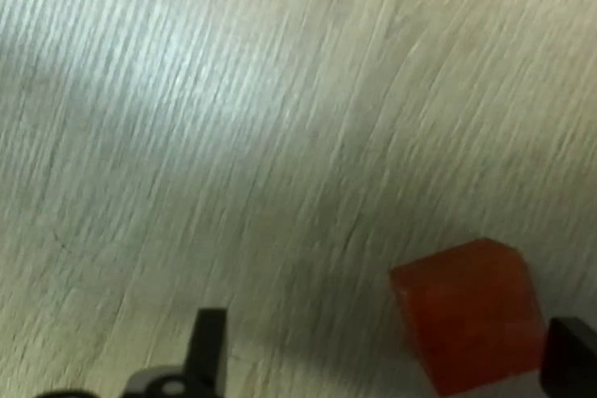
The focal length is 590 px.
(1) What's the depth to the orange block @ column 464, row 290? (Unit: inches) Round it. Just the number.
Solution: 7
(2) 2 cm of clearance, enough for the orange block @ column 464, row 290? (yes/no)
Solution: No
